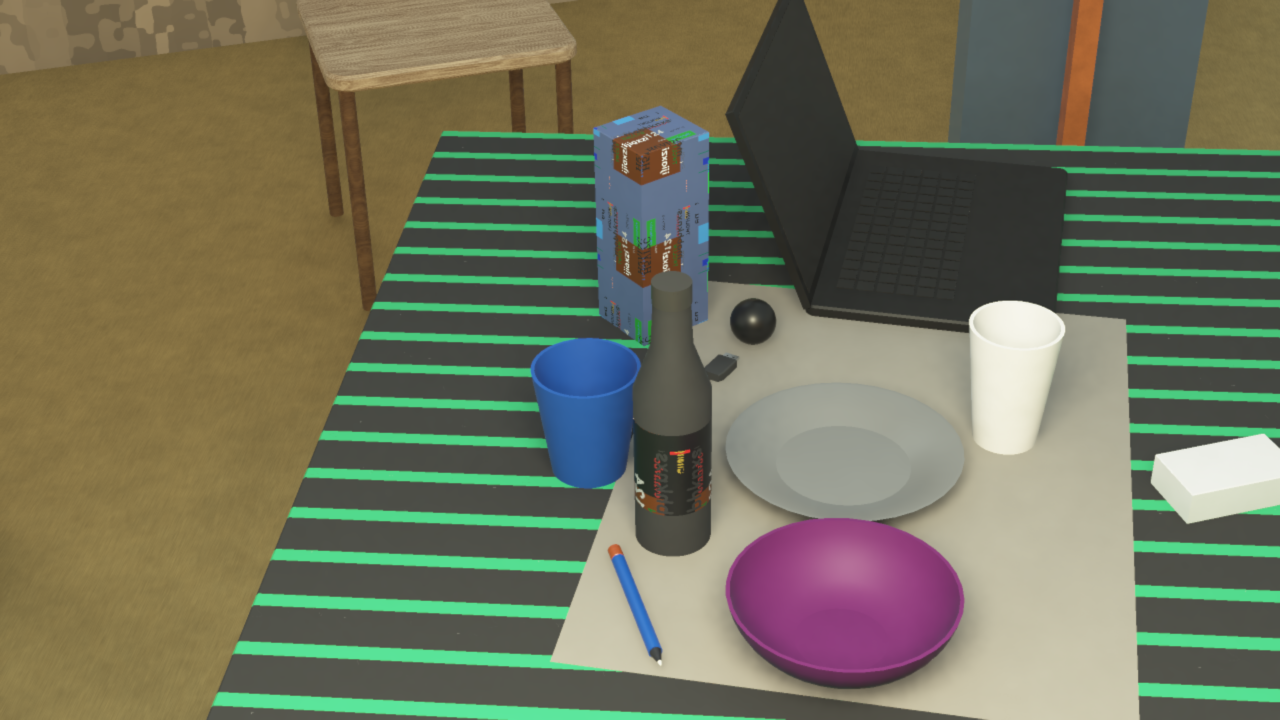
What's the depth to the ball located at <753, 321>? 5.4 feet
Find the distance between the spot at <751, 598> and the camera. 4.3 feet
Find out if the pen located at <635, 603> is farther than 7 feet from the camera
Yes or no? No
